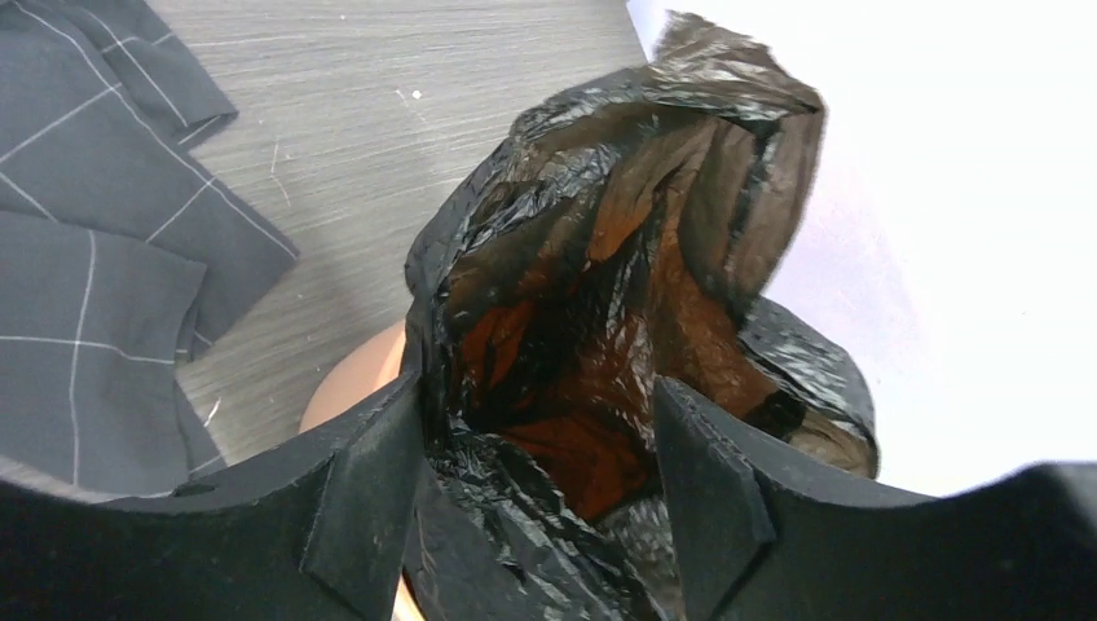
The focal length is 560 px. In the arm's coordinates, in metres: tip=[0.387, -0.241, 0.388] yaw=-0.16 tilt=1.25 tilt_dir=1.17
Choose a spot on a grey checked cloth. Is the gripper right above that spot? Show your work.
Grey checked cloth: at (142, 258)
Going straight down, the gripper lands at: (275, 448)
Offset right in the image: about -0.108 m
Offset up in the image: about 0.125 m
Image right, in the arm's axes = (cos(yaw), sin(yaw)) = (cos(-0.16), sin(-0.16)) = (0.987, -0.159)
Image up, in the arm's axes = (-sin(yaw), cos(yaw)) = (0.159, 0.987)
Move = offset right * image right + offset up * image up = -0.108 * (0.987, -0.159) + 0.125 * (0.159, 0.987) = (-0.087, 0.141) m
Goal = tip + move = (0.387, -0.241) + (-0.087, 0.141) = (0.300, -0.100) m
Length of the move = sqrt((-0.087)^2 + 0.141^2) = 0.166 m
Lined up (within 0.02 m)? 0.166 >= 0.02, so no
